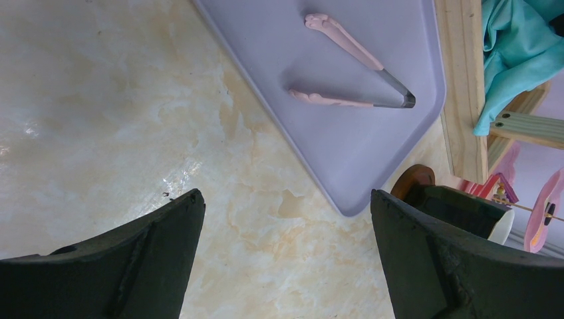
- How far is it from the fingertips to the teal cloth at (x=523, y=46)? (in millimetres) No need to be exact. Number only.
= 365
- Gripper needs to go left or right to reach the lilac tray at (x=353, y=142)?
= right
- Would the gripper still be short of the lilac tray at (x=353, y=142) after advancing 200 mm in the direction it points? (yes/no)
= no
